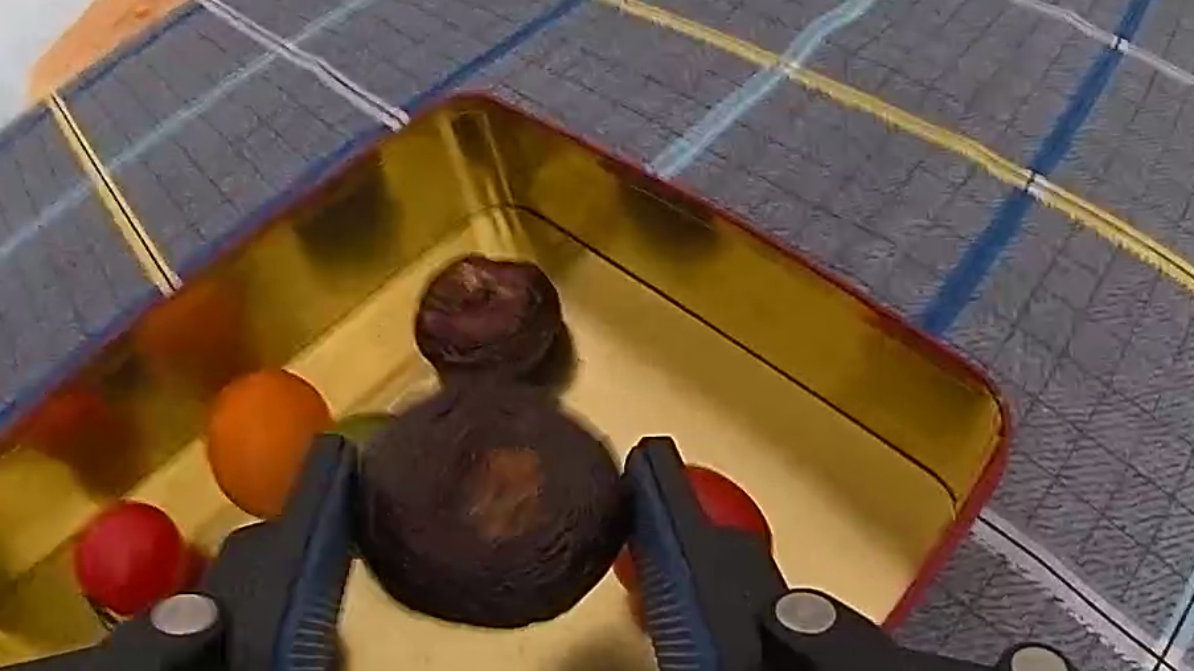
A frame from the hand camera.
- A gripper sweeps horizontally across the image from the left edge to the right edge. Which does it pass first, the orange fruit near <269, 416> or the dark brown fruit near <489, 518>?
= the orange fruit
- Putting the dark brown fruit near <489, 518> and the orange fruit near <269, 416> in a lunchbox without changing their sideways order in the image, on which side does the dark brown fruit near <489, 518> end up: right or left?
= right
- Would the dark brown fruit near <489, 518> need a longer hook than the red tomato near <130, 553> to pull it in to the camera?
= no
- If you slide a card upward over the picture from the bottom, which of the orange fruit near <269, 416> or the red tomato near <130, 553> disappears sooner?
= the red tomato
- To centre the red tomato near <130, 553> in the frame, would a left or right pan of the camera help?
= left
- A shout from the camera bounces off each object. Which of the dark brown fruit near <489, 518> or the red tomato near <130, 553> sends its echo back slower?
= the red tomato
